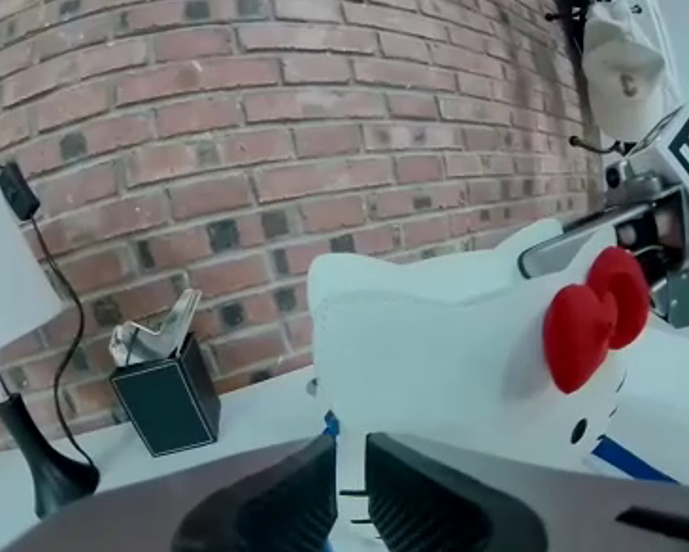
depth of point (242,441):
30 cm
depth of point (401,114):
48 cm
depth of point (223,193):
39 cm
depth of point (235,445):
29 cm
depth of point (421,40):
48 cm
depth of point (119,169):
32 cm
